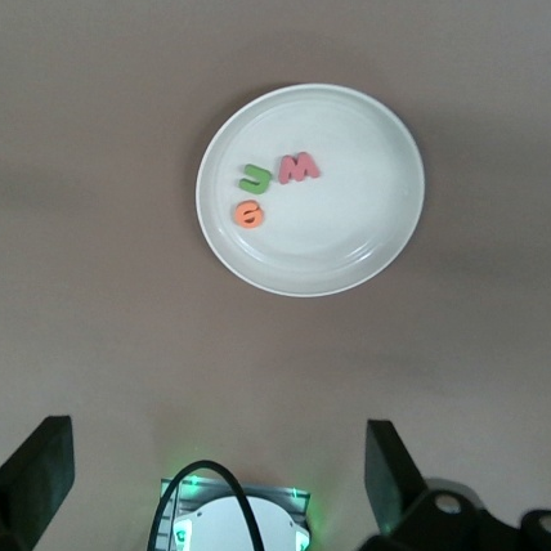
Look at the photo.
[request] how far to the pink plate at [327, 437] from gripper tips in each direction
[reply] not found
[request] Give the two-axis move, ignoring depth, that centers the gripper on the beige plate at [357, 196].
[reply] right: 10.5 cm and up: 7.4 cm
